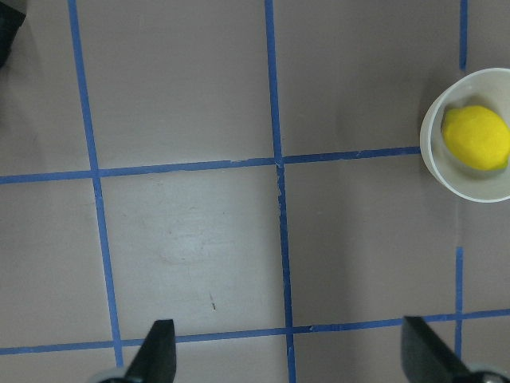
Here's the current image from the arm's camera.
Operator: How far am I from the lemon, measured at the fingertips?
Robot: Something like 15.0 in.
